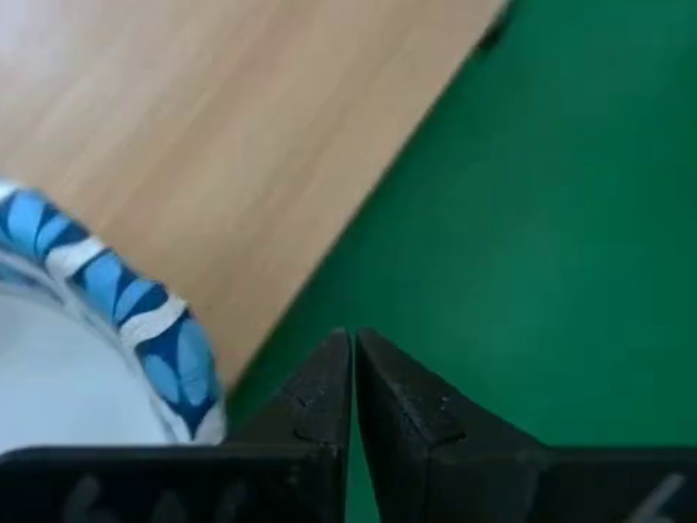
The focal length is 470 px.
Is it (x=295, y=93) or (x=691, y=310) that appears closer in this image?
(x=295, y=93)

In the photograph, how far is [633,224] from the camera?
0.204m

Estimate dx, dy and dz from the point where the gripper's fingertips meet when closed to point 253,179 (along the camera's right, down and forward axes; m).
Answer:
(-0.032, -0.047, 0.041)

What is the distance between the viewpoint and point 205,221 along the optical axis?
5.79 inches

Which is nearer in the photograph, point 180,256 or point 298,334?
point 180,256

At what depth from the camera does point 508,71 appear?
215mm

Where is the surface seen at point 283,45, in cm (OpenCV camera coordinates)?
(-2.2, -7.4, 16.0)

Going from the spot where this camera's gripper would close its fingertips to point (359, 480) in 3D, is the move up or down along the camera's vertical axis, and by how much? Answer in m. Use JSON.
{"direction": "down", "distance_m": 0.062}

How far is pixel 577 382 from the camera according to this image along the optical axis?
189 mm

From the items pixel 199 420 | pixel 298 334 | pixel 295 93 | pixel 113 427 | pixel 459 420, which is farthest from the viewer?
pixel 298 334

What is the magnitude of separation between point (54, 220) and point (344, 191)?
83 mm

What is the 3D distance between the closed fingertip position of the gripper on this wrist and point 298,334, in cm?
8.1

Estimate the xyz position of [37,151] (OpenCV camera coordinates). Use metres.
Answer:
(-0.104, -0.037, 0.149)

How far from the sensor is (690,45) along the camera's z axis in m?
0.221

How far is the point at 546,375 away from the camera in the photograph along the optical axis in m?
0.189

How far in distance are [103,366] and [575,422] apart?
171mm

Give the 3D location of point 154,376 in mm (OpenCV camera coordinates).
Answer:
(-42, 25, 98)

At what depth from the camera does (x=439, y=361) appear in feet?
0.619

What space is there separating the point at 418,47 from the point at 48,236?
12.9 centimetres

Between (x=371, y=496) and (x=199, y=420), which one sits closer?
(x=199, y=420)

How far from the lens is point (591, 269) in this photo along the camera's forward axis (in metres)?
0.199

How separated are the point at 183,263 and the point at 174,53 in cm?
7.4

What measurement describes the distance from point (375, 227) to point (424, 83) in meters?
0.061

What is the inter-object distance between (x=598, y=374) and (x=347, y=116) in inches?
5.44

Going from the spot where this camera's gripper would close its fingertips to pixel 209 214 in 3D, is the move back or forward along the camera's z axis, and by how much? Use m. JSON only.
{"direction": "forward", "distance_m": 0.038}

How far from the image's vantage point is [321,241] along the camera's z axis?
14.8 cm

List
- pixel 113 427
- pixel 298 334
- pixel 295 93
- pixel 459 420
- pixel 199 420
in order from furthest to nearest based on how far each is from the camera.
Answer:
pixel 298 334, pixel 295 93, pixel 113 427, pixel 199 420, pixel 459 420
